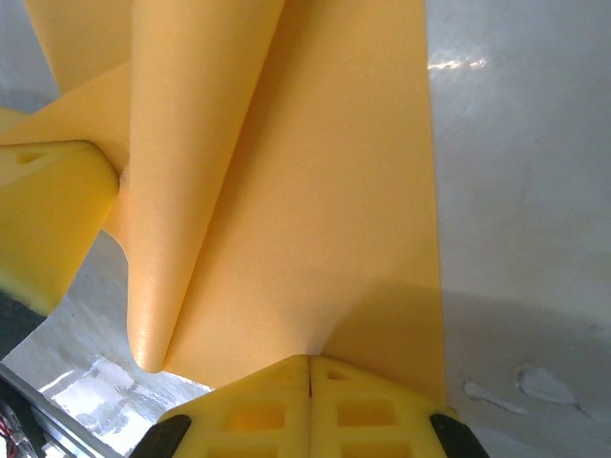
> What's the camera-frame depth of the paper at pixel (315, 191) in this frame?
0.071 meters
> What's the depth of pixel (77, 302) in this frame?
0.162 meters
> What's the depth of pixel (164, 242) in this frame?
0.082 meters
